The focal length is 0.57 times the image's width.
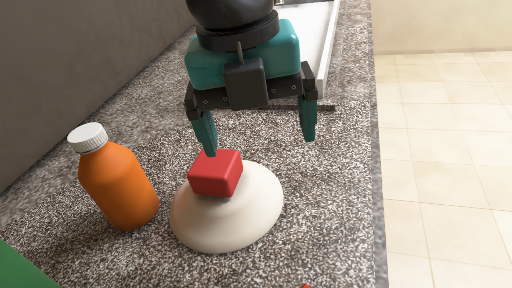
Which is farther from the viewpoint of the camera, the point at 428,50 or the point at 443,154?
the point at 428,50

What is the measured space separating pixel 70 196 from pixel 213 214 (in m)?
0.297

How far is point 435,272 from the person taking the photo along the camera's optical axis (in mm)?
1213

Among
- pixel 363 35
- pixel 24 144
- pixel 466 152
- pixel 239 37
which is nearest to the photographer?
pixel 239 37

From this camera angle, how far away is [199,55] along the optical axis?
0.238 meters

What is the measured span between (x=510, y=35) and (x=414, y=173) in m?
1.722

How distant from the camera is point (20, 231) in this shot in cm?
47.4

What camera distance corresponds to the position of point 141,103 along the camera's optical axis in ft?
2.436

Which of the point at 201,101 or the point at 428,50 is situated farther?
the point at 428,50

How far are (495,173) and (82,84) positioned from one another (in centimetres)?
187.4

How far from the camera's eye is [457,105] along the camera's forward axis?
6.581 ft

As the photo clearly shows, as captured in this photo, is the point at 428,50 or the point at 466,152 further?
the point at 428,50

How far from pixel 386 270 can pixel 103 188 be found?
1.235ft

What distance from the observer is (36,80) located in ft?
1.935

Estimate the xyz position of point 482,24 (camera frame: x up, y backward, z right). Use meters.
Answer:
(0.953, -2.365, 1.807)

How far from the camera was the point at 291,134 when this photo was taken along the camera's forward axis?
55.6 centimetres

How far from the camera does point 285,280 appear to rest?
349 millimetres

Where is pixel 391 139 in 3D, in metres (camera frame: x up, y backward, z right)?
(0.028, -1.852, 0.846)

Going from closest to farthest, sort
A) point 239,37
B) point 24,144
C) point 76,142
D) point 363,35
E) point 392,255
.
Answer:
point 239,37
point 76,142
point 24,144
point 363,35
point 392,255

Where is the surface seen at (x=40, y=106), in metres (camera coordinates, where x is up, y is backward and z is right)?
(0.076, -0.600, -0.436)

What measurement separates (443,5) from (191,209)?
108.96 inches

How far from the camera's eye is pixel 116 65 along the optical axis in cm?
78.8

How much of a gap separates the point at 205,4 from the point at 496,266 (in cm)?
152.8
